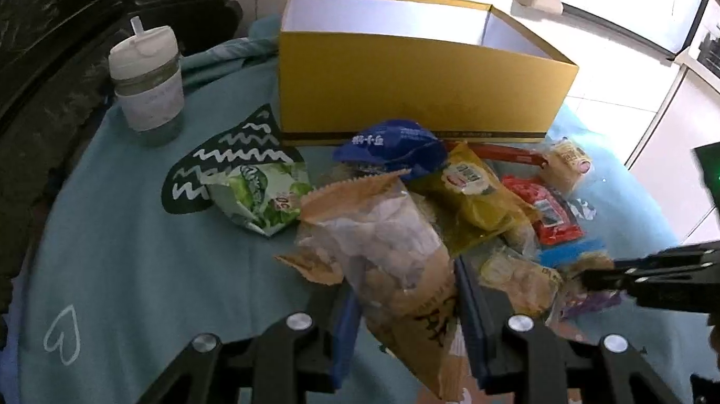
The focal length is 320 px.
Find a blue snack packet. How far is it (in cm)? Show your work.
Position in the image: (395, 143)
Opposite edges: (352, 139), (446, 158)
Apparent size = √((446 − 352)² + (158 − 139)²) = 96 px
Actual size ≈ 7.6 cm
Distance = focal length × actual size ÷ apparent size = 320 × 7.6 ÷ 96 = 25.3 cm
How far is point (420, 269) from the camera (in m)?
0.096
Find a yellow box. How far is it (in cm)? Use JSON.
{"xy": [363, 56], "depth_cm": 26.0}
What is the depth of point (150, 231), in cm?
20.4
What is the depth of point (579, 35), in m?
0.625
